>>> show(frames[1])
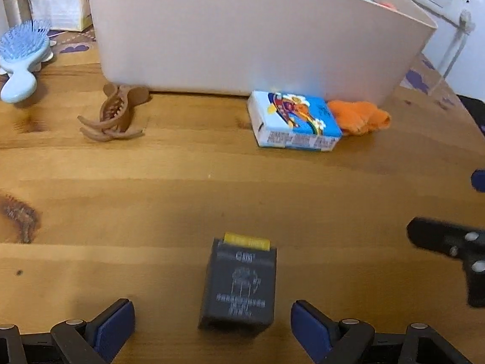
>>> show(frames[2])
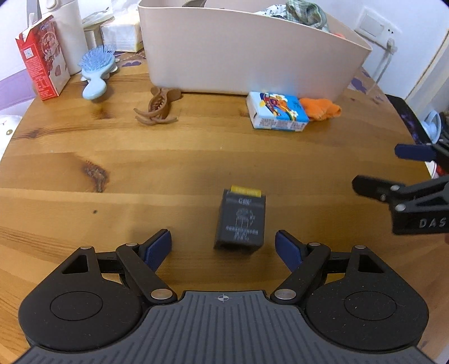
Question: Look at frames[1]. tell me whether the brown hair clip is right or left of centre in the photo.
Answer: Left

